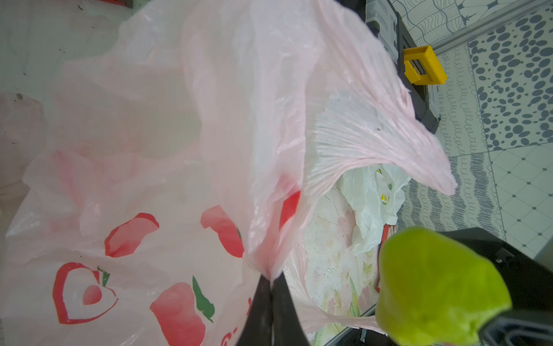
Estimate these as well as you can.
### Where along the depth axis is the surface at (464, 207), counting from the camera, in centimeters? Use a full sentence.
Along the camera's viewing axis, the surface at (464, 207) is 58.9 cm out.

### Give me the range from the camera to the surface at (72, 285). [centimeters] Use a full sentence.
The estimated depth of the surface at (72, 285) from the camera is 21.0 cm.

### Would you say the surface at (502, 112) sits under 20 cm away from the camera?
No

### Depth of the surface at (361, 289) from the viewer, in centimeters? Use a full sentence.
By my estimate, the surface at (361, 289) is 53.0 cm from the camera.

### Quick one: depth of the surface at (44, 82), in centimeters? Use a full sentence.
The distance between the lens and the surface at (44, 82) is 21.6 cm.

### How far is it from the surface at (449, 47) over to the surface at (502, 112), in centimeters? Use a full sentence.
The real-world distance between the surface at (449, 47) and the surface at (502, 112) is approximately 25.0 cm.

